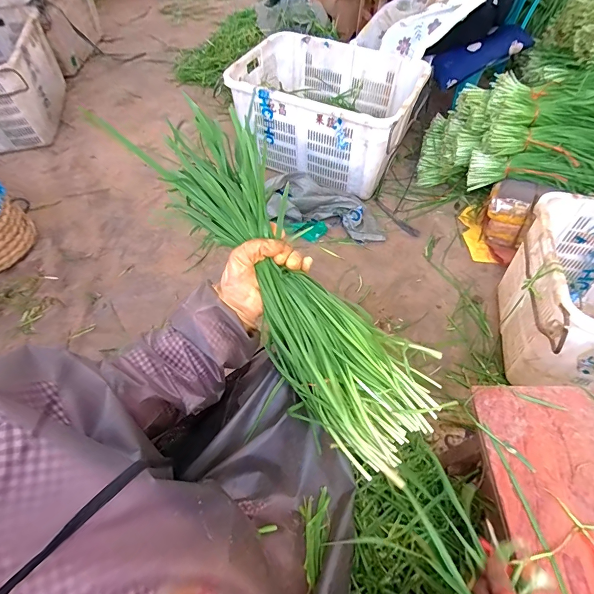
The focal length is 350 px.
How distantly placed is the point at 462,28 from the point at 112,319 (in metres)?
1.765

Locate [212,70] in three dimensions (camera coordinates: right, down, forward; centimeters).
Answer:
(-46.0, -123.4, 192.3)

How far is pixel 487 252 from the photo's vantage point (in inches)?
51.22

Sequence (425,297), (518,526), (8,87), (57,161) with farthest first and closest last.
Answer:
(57,161), (8,87), (425,297), (518,526)

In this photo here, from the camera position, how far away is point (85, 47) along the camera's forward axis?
6.032 feet

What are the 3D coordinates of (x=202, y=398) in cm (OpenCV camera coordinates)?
(-11.2, 12.0, 41.8)

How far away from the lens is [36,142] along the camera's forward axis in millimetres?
1585

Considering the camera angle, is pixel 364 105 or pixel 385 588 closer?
pixel 385 588

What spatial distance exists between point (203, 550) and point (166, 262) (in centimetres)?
112.1

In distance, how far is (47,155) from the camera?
1.645m

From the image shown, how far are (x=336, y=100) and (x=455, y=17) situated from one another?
534 millimetres

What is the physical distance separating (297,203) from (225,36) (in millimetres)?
1239

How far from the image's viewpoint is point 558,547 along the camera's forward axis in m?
0.478

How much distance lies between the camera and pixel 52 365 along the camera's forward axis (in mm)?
290

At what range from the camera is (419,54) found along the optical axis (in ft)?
4.716

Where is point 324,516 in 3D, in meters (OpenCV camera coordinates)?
(0.035, 0.283, 0.453)

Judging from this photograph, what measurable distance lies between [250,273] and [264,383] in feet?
0.489

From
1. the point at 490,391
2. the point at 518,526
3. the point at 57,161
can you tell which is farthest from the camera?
the point at 57,161

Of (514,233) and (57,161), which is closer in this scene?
(514,233)

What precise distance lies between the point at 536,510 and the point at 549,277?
514mm

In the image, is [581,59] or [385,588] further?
[581,59]

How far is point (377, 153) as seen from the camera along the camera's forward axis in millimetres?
1233

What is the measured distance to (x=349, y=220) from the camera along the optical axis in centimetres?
132.8
